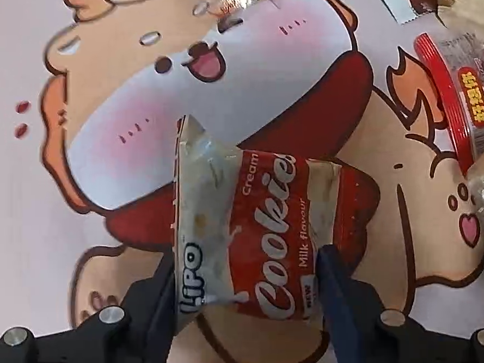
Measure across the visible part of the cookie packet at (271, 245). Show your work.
Actual span ≈ 5.3 cm
Edge pixels: (266, 318), (279, 153)
Span in the image = √((279 − 266)² + (318 − 153)²) = 166 px
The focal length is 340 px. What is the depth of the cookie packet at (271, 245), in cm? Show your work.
Depth = focal length × actual span ÷ span in the image = 340 × 5.3 ÷ 166 = 10.9 cm
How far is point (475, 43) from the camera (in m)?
0.14
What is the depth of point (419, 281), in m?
0.13
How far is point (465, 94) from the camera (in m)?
0.14
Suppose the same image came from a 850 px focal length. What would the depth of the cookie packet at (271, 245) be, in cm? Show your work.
Depth = focal length × actual span ÷ span in the image = 850 × 5.3 ÷ 166 = 27.1 cm
